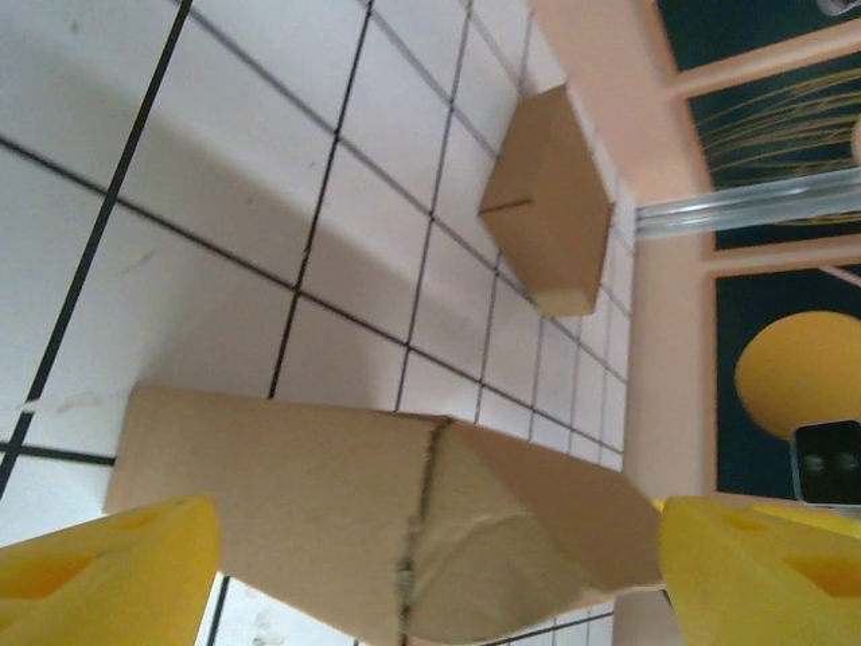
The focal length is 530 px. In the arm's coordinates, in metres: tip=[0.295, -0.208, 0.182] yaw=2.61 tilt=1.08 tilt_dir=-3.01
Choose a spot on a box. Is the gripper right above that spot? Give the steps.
Box: at (363, 518)
Where the gripper would land: (39, 451)
Error right in the image ≈ 0.023 m
Error up in the image ≈ -0.010 m
Image right, in the arm's axes = (cos(yaw), sin(yaw)) = (cos(2.61), sin(2.61)) = (-0.862, 0.507)
Image up, in the arm's axes = (-sin(yaw), cos(yaw)) = (-0.507, -0.862)
Move = error right × image right + error up × image up = 0.023 × (-0.862, 0.507) + (-0.010) × (-0.507, -0.862) = (-0.015, 0.020) m
Goal = tip + move = (0.295, -0.208) + (-0.015, 0.020) = (0.280, -0.188) m
Distance to move = √((-0.015)² + 0.020²) = 0.025 m
Lined up (within 0.02 m)? 0.025 ≥ 0.02, so no
